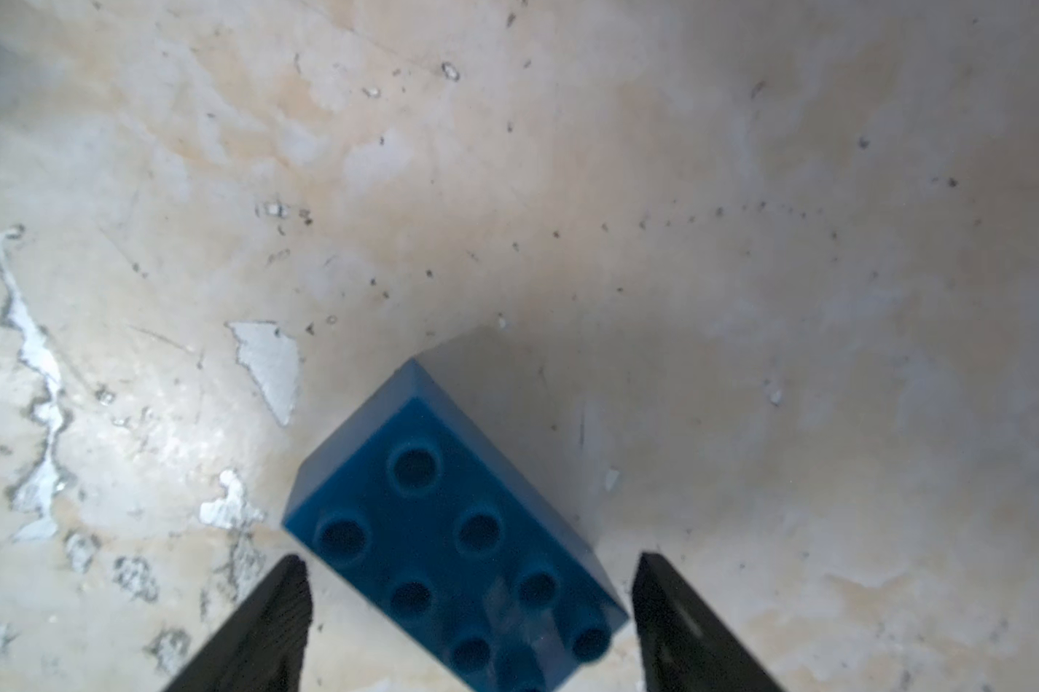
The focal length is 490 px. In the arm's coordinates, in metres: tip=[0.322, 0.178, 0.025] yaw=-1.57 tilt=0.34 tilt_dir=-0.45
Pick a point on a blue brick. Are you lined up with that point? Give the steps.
Blue brick: at (409, 506)
Going straight down, the gripper lands at: (461, 581)
Gap right in the picture ≈ -0.010 m
Gap up in the picture ≈ 0.019 m
Picture right, in the arm's axes = (cos(yaw), sin(yaw)) = (cos(-1.57), sin(-1.57)) = (0.001, -1.000)
Picture up, in the arm's axes = (-sin(yaw), cos(yaw)) = (1.000, 0.001)
Move = gap right * picture right + gap up * picture up = -0.010 * (0.001, -1.000) + 0.019 * (1.000, 0.001) = (0.019, 0.010) m
Goal = tip + move = (0.322, 0.178) + (0.019, 0.010) = (0.341, 0.188) m
Length of the move = sqrt(0.019^2 + 0.010^2) = 0.021 m
Lined up (within 0.02 m)? 0.021 >= 0.02, so no
